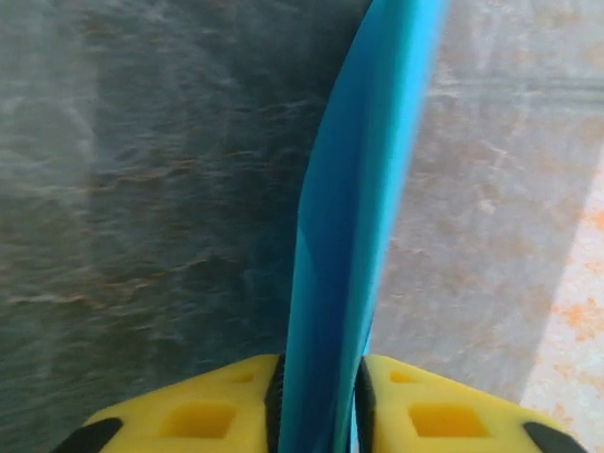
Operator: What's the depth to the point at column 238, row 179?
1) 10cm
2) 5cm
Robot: 1
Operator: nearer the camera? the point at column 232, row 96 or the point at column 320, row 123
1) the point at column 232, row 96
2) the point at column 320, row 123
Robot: 1
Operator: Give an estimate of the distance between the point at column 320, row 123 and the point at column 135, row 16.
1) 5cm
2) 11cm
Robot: 1
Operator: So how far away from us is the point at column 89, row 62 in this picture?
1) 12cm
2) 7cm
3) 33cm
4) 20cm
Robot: 2
